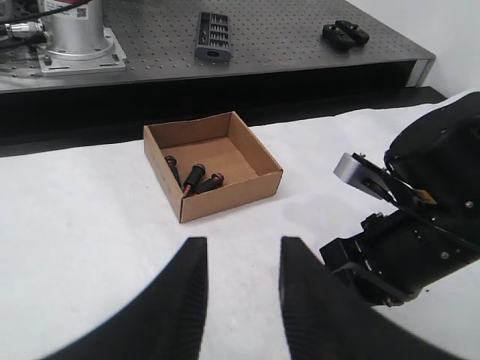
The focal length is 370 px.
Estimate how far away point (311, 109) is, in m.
0.740
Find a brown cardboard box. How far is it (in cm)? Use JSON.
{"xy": [229, 196], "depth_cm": 47.8}
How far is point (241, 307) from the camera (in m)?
0.400
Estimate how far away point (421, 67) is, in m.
0.890
